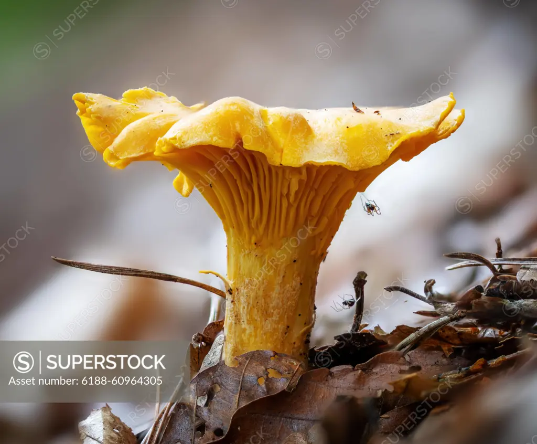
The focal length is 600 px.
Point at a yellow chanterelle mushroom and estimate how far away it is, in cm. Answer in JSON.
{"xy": [267, 187], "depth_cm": 7.7}
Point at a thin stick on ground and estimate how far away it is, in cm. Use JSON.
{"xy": [136, 273], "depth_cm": 8.7}
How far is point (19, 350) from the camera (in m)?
0.09
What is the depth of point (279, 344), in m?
0.08
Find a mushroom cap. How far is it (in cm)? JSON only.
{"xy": [261, 130], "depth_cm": 6.9}
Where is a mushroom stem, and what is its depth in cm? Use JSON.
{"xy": [270, 294], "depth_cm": 8.2}
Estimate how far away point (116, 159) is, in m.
0.07
